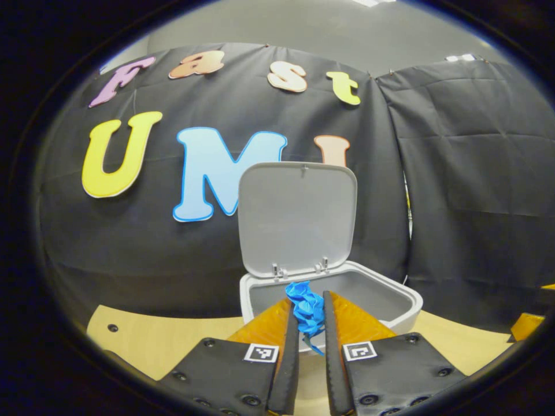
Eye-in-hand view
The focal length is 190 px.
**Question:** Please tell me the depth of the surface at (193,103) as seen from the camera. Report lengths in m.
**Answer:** 0.514 m

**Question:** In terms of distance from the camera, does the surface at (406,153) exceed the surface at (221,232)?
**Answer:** Yes

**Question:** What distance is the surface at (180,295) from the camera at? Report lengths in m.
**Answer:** 0.479 m

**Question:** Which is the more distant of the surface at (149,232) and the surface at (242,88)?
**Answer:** The surface at (242,88)

